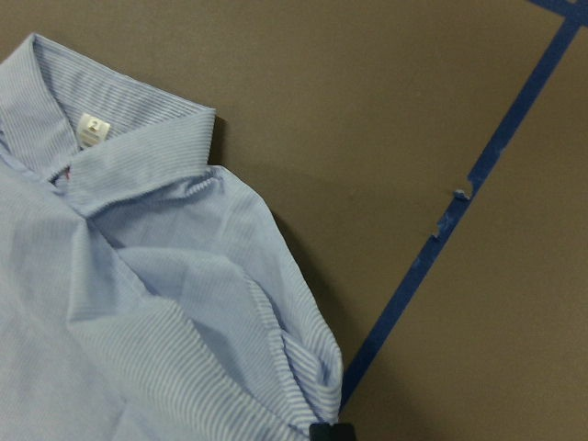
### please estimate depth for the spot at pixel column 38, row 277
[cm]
25.3 cm.

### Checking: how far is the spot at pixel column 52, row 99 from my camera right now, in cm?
28.6 cm.

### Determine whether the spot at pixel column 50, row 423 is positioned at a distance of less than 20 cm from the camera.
No.

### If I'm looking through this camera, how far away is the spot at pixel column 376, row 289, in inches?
10.4 in.

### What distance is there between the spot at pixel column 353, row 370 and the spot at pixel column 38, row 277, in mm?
198 mm.

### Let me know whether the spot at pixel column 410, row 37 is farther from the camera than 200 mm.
Yes.

